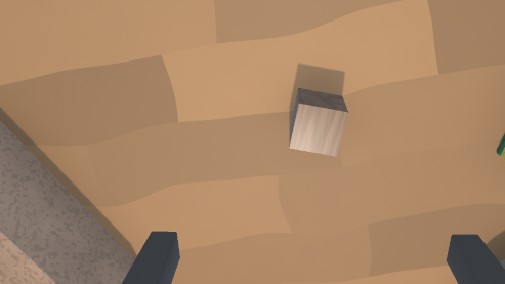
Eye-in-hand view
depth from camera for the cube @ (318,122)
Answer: 10.6 inches
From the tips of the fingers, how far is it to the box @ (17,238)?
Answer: 9.6 inches
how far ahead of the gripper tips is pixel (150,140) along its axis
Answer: 6.7 inches
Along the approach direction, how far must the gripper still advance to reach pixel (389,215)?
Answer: 6.5 inches
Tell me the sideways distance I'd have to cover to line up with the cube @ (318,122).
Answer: right: 0.5 inches
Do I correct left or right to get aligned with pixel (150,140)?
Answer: left
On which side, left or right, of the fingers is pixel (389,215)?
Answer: right
